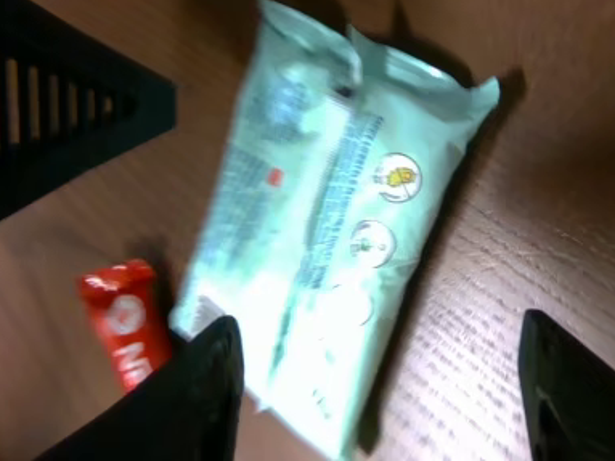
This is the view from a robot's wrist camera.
Question: Distance of the pale green packet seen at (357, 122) from the gripper fingertips, in meters?
Answer: Close to 0.069 meters.

